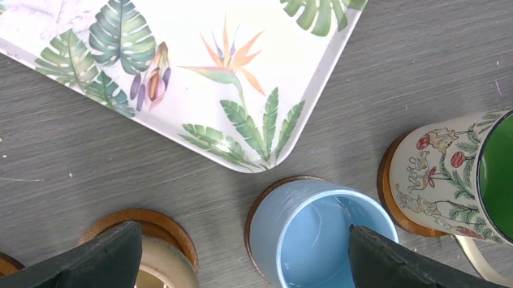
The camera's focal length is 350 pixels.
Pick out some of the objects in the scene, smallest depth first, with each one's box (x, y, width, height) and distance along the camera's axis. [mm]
1. round wooden coaster: [78, 208, 121, 64], 307 mm
2. round wooden coaster: [377, 133, 70, 104], 336 mm

